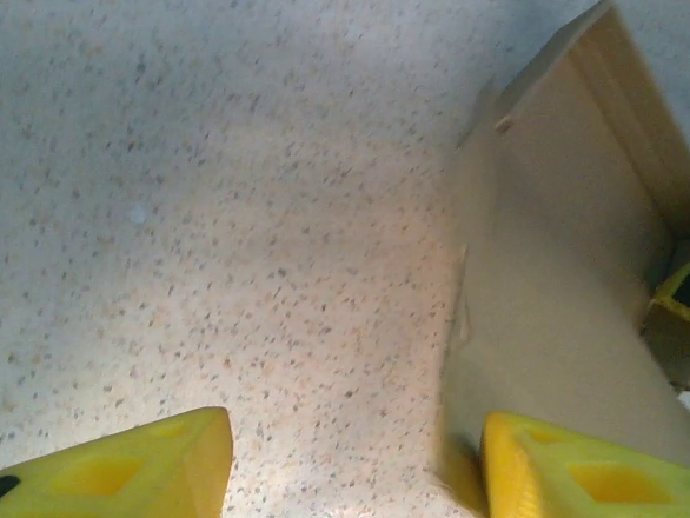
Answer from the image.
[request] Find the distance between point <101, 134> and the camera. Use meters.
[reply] 0.206 m
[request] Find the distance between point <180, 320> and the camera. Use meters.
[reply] 0.211 m
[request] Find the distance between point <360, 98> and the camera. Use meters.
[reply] 0.271 m
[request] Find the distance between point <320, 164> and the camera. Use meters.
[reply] 0.254 m
